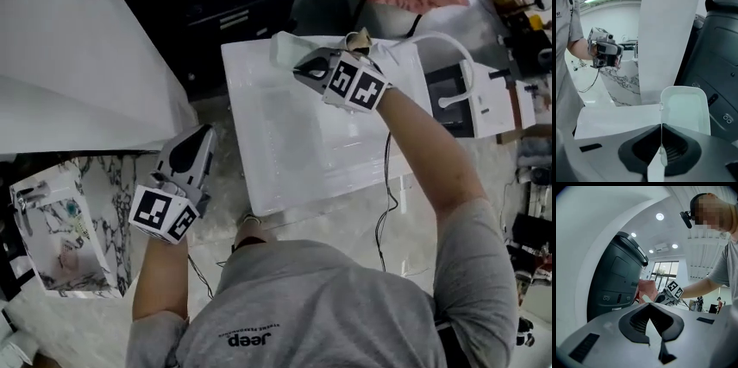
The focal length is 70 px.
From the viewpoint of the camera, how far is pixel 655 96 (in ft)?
1.669

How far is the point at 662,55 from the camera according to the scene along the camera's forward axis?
0.314 m

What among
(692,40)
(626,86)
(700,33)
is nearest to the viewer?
(700,33)

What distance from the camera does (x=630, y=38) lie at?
8.242 feet

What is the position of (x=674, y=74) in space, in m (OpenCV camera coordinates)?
(0.168, -0.105, 0.395)

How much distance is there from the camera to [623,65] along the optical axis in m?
0.611

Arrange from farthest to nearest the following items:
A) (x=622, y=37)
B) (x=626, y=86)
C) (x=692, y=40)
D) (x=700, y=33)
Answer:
(x=622, y=37) → (x=626, y=86) → (x=692, y=40) → (x=700, y=33)

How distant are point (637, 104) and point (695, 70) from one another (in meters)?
0.891

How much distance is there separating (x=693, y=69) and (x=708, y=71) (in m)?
0.092

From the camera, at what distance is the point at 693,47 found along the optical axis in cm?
26.9

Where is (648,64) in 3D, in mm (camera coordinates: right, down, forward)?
(5, -137, 344)

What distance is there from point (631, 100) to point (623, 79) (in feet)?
1.126

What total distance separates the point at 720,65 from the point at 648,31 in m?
0.339

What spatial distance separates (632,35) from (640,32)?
10.199 ft

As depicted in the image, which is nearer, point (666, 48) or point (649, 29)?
point (649, 29)

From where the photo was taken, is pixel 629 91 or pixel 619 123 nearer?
pixel 619 123

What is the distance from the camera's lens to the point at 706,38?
0.182 metres

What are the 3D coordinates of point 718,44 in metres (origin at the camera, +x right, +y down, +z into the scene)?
(0.274, -0.192, 0.142)

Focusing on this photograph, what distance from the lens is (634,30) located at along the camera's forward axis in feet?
7.620

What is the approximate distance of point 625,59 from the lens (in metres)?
0.609

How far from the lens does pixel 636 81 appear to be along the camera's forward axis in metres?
0.747

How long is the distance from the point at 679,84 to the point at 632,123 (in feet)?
1.325

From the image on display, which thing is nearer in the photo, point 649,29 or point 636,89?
point 649,29
